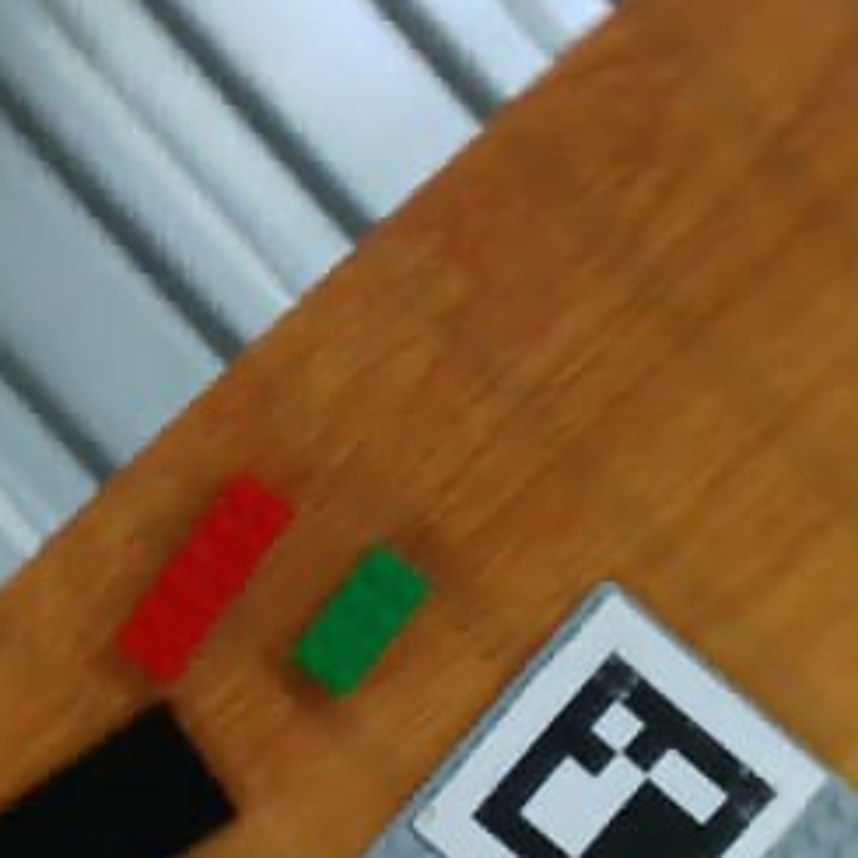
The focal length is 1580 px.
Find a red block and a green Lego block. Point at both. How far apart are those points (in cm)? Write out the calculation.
Red block: at (204, 579), depth ≈ 34.9 cm
Green Lego block: at (365, 614), depth ≈ 35.2 cm
Gap across the image ≈ 3.7 cm
Depth gap = 35.2 - 34.9 = 0.3 cm
Distance = √(gap across the image² + depth gap²) = √(3.7² + 0.3²) = 3.7 cm
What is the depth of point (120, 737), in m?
0.36
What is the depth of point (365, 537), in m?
0.36
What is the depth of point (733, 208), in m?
0.36
